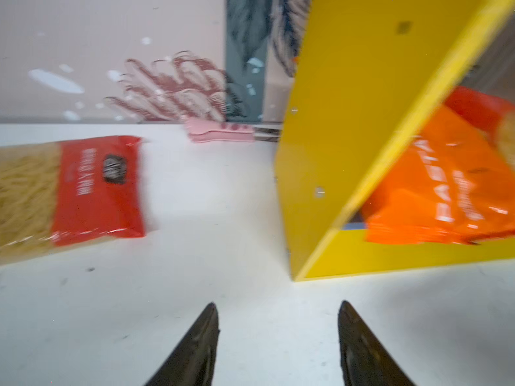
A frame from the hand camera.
The orange bag @ (451,196) would end up on which side, right or left, if the picture were turned through 360°?
=> Right
Stitching this image onto the left end of a panorama, would the red plastic macaroni bag @ (50,196) sit nearer the stitch line than the far edge?
=> No
